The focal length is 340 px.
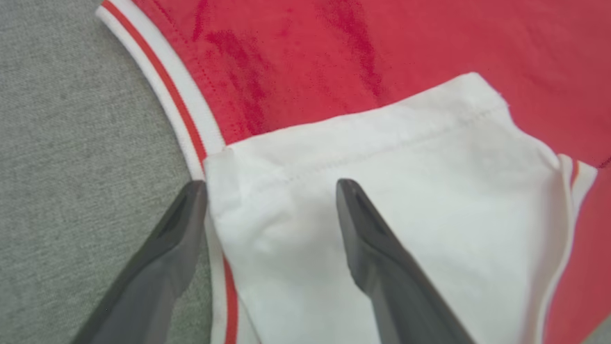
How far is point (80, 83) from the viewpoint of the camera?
0.402 ft

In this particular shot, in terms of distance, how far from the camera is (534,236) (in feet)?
0.46

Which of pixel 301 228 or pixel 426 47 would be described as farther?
pixel 426 47

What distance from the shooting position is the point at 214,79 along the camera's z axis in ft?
0.44

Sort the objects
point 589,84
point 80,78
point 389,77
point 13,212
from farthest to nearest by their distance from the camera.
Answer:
point 589,84
point 389,77
point 80,78
point 13,212

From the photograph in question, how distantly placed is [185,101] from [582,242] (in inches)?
6.95

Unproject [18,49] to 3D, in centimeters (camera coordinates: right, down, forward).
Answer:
(-11.5, -4.9, 12.0)

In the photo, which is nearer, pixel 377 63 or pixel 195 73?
pixel 195 73

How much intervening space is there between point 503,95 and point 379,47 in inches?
2.52

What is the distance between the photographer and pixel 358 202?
0.315 ft

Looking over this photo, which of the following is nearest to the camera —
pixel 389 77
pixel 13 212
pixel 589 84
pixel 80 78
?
pixel 13 212

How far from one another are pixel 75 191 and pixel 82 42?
64mm

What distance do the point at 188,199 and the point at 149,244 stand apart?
0.02m

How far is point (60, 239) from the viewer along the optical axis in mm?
104

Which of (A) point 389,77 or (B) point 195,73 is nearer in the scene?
(B) point 195,73

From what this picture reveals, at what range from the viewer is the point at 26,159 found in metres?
0.11

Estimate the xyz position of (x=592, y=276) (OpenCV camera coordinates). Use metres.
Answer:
(0.122, 0.045, 0.157)

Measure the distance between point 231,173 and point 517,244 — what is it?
11.2cm

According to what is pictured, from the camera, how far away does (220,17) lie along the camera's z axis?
0.14m

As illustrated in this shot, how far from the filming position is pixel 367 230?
86 mm

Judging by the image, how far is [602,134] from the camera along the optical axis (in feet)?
0.60

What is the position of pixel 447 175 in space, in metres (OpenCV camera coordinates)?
(0.055, 0.001, 0.142)

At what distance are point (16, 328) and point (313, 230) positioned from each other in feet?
0.33
